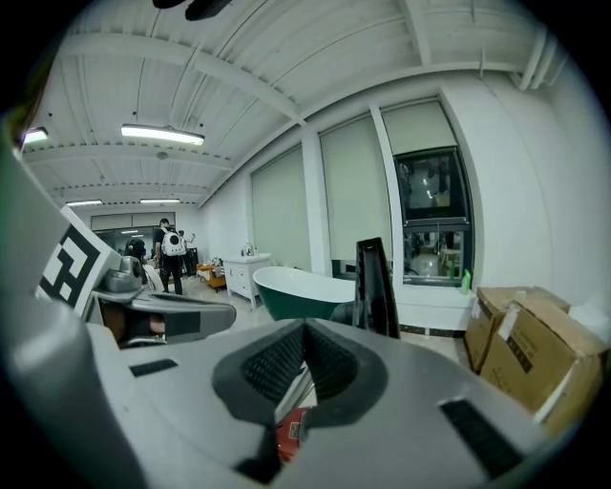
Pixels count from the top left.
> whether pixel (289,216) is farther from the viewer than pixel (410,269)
yes
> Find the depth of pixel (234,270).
2.24 m
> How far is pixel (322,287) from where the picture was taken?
1.58 m
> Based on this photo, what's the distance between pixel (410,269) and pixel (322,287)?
1.02 m
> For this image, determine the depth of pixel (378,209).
1.45 m
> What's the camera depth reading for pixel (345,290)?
1.43 m
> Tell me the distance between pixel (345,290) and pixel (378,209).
0.94 m
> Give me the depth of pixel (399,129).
1.19 m
